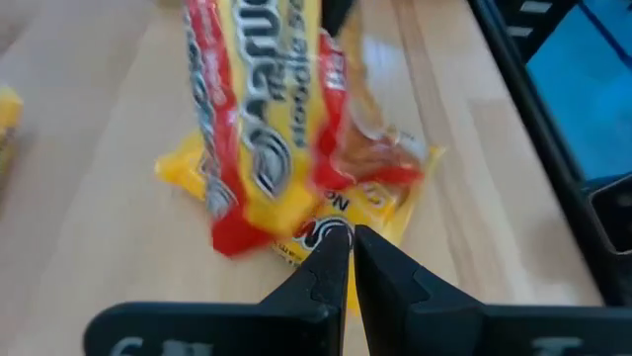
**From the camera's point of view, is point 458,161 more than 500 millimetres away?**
No

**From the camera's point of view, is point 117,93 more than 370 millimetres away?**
No

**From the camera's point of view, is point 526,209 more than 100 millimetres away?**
Yes

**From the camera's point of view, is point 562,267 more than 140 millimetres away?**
Yes

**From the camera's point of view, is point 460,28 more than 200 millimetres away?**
Yes

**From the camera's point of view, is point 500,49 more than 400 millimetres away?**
No

